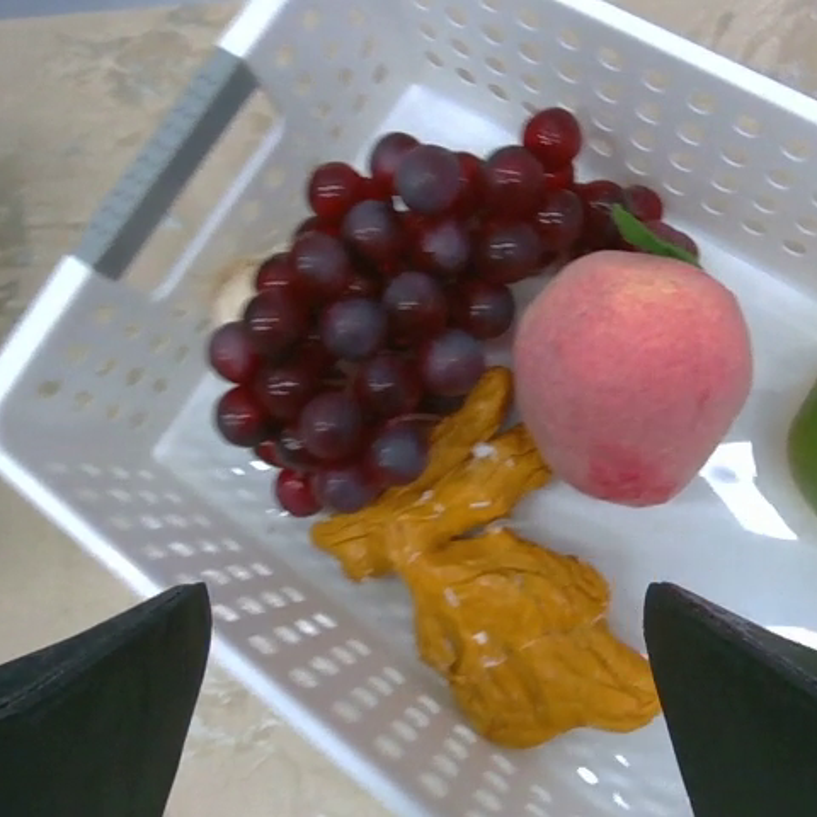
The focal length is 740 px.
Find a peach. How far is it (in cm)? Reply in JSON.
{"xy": [630, 348], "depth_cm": 20.0}
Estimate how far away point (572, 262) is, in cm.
24.1
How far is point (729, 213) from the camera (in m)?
0.249
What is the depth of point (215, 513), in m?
0.280
